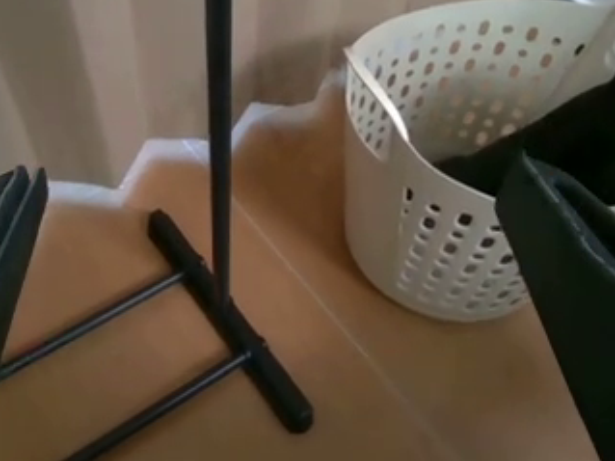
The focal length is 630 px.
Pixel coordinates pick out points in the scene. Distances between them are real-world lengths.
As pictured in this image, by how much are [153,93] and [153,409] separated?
1.637 feet

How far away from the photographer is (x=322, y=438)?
861 millimetres

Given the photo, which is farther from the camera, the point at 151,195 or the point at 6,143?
the point at 151,195

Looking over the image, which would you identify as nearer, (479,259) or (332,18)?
(479,259)

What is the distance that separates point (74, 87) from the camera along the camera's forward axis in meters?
0.85

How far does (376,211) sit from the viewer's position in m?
0.84

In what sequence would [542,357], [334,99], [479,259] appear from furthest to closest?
[334,99] > [542,357] > [479,259]

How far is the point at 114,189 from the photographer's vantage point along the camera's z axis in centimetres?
107.3

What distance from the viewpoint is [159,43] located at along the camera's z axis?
36.42 inches

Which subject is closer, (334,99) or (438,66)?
(438,66)

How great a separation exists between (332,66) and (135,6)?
44.7 centimetres

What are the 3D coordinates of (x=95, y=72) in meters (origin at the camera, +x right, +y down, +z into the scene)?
(-0.297, -0.223, 0.843)

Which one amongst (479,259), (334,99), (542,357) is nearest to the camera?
(479,259)

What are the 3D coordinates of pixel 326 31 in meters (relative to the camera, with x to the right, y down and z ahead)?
(0.032, -0.352, 1.108)

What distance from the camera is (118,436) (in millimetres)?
810

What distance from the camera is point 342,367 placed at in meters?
0.92

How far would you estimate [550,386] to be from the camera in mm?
939

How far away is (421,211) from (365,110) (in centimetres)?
16.5

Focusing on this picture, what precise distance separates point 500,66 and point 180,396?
0.69m

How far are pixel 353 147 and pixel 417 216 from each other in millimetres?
117

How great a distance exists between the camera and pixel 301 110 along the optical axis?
1.23 meters

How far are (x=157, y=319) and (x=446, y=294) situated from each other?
1.383ft

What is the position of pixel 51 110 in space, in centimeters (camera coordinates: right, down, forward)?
(-37.7, -17.7, 87.9)
